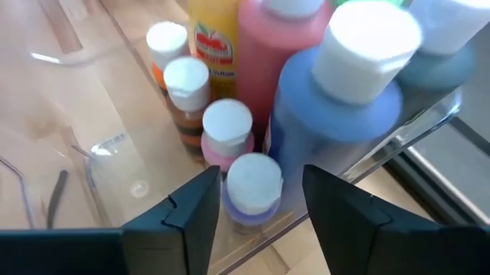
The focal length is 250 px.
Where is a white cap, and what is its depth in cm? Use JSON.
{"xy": [371, 41], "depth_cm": 7.2}
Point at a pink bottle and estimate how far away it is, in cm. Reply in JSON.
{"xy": [281, 24], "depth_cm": 11.1}
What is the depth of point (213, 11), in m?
0.137
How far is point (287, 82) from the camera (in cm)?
9.7
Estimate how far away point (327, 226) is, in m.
0.084
